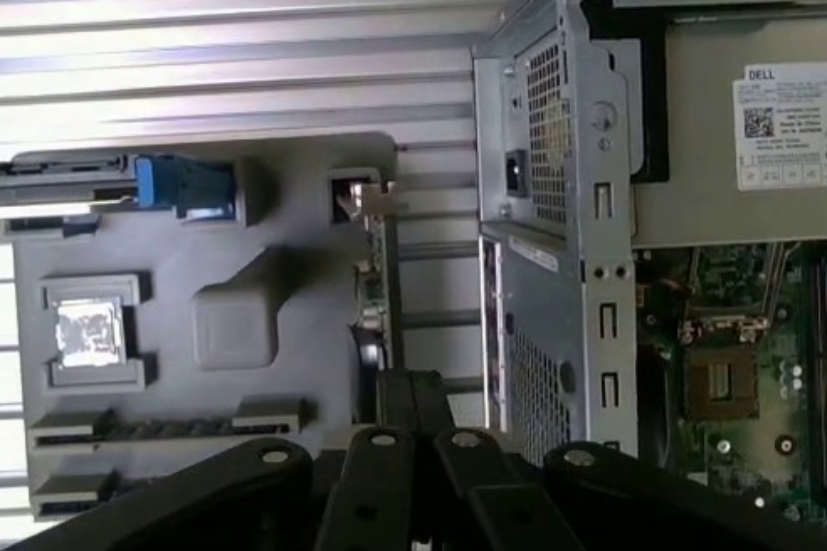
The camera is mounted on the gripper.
Q: Would the square silver processor chip make it through a 3 in-wide passage?
A: yes
